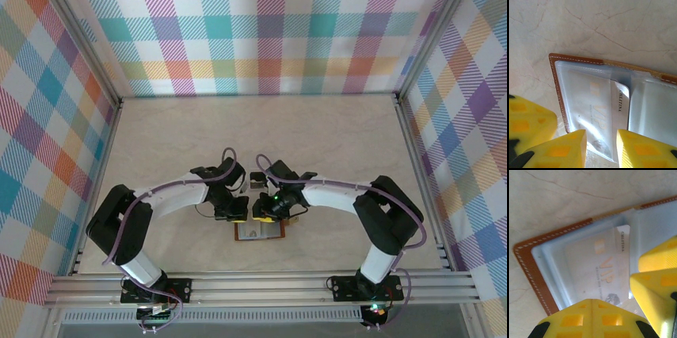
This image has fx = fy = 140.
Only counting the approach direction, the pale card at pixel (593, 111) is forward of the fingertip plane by 0.03 m.
